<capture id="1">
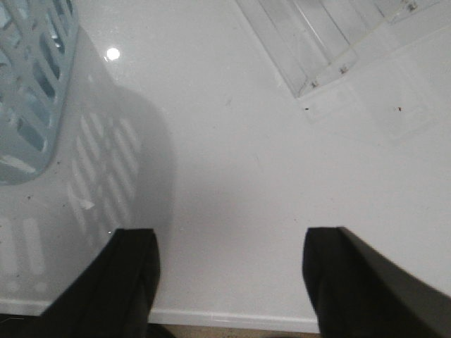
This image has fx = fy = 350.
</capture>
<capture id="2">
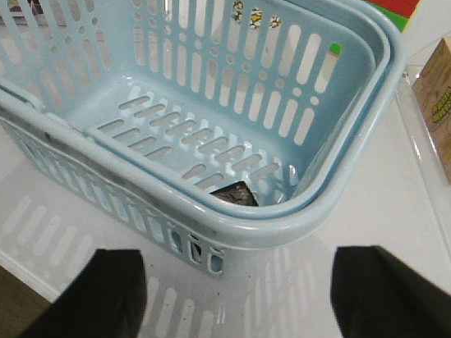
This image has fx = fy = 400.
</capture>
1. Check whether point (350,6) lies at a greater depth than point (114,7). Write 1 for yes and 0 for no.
0
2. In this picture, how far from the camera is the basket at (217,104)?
approximately 458 millimetres
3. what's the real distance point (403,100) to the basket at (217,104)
approximately 249 millimetres
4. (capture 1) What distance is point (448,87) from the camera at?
approximately 344 millimetres
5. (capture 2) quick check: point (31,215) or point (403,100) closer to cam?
point (31,215)
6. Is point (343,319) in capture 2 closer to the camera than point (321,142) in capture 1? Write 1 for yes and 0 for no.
1
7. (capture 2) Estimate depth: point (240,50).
approximately 388 millimetres
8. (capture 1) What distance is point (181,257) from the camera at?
approximately 277 millimetres
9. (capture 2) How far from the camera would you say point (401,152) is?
approximately 479 millimetres
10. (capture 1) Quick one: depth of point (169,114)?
approximately 308 millimetres
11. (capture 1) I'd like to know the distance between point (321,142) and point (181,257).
approximately 158 millimetres
